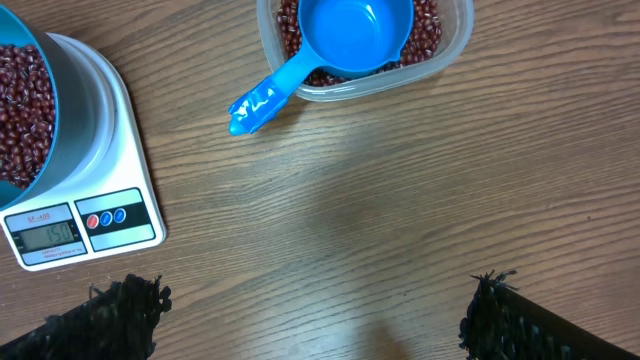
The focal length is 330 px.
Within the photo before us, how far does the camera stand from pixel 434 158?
32.1 cm

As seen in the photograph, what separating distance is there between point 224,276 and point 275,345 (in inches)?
3.60

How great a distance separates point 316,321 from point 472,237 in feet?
0.597

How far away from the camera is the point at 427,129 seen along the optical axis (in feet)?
1.047

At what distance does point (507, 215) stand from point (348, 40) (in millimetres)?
231

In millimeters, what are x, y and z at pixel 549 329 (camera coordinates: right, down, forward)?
(48, 31, 66)

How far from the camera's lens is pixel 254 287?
0.338 metres

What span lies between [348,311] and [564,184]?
25.2 cm

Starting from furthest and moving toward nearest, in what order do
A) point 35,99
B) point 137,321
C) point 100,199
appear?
point 100,199 > point 35,99 > point 137,321

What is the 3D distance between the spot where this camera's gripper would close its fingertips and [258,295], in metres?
0.266

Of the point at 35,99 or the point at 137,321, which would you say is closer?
the point at 137,321

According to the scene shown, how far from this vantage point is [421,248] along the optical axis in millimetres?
329

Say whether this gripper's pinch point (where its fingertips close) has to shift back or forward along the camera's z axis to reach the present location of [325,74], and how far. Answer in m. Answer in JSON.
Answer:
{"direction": "forward", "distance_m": 0.174}

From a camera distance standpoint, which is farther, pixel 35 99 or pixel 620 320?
pixel 620 320

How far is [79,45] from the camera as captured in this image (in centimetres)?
29.9

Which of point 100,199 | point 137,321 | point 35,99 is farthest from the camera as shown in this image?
point 100,199

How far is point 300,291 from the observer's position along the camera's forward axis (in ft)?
1.104

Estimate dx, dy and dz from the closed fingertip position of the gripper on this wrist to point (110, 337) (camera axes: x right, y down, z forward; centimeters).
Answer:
(-4.9, 0.3, -1.9)

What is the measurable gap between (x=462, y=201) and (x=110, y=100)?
1.140 ft

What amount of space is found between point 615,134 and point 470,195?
151 millimetres

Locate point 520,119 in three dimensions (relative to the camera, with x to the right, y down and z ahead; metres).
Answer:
(0.199, -0.058, 0.316)

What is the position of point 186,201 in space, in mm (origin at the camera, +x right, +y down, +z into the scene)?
(-134, 24, 332)

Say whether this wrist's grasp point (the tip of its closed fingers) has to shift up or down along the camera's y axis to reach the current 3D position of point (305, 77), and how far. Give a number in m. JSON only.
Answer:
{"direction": "up", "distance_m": 0.111}

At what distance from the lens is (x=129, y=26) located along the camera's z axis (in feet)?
1.048

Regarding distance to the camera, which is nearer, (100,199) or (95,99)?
(95,99)

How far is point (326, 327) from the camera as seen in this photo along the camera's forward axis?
1.112 ft

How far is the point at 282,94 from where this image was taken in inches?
9.61
